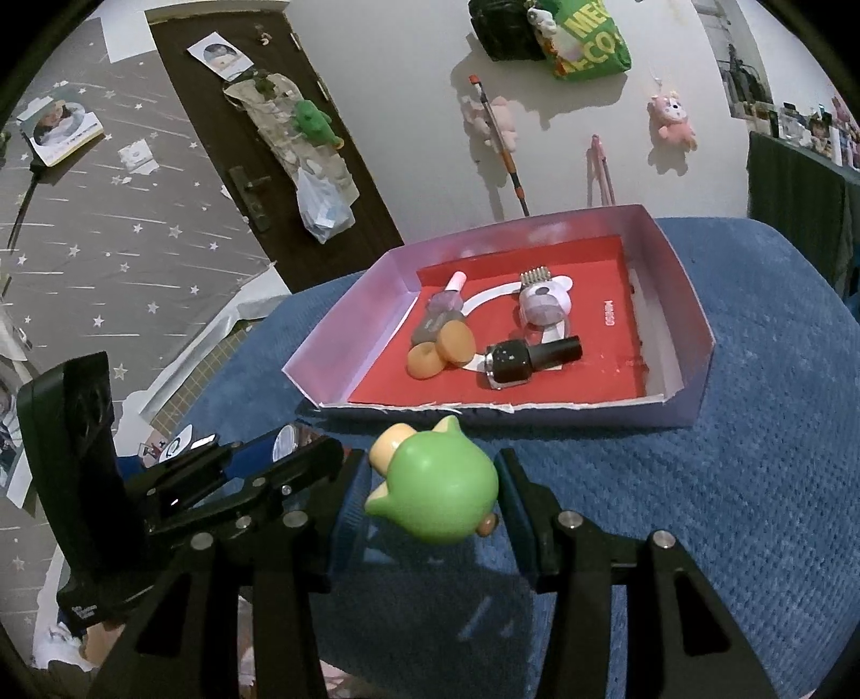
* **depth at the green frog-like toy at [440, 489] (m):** 0.096
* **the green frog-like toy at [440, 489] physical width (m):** 0.037
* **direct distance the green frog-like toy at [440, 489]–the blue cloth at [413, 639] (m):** 0.122
